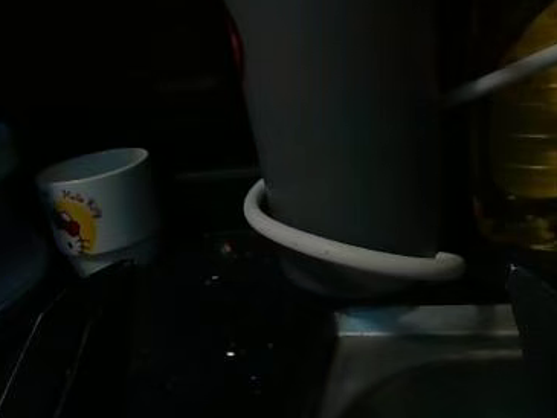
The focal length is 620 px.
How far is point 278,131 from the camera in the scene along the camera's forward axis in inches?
13.58

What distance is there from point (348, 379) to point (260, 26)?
195 mm

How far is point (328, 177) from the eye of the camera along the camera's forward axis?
0.34m

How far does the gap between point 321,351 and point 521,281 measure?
251mm

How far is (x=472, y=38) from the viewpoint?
1.187 ft

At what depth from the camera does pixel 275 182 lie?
365 millimetres

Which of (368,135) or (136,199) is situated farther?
(136,199)

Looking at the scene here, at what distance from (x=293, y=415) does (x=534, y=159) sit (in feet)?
0.68

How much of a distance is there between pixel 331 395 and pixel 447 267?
0.09 metres

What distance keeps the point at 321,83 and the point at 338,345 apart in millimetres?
150

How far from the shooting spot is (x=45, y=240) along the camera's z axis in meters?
0.50

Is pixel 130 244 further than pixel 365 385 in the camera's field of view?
Yes

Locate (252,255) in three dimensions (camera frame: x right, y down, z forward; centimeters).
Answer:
(-1.9, 3.3, 45.0)

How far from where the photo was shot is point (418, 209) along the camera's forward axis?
351mm

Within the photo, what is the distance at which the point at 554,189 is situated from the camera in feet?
1.23

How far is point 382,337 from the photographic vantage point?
1.180 ft

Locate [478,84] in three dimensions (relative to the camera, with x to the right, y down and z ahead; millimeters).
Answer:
(116, -72, 356)

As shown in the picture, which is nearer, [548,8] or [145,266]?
[548,8]

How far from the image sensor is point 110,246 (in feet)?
1.45

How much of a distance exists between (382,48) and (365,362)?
6.75 inches

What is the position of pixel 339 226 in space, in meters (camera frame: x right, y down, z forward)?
(0.034, 0.009, 0.347)
